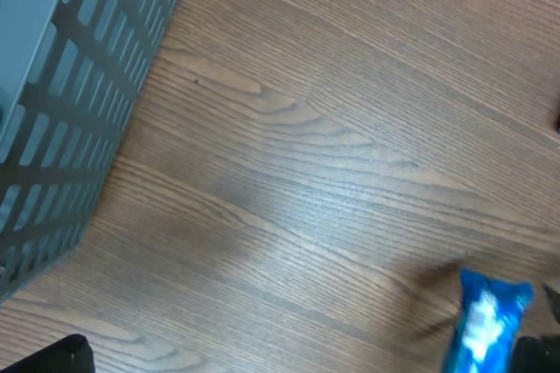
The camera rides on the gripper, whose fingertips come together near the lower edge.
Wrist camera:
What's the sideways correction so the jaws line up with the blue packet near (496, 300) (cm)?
Around 16.5 cm to the right.
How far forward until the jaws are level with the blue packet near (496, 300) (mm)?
Around 188 mm forward.
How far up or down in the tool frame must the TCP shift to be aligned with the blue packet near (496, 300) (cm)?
It's 13.0 cm down in the gripper's frame.
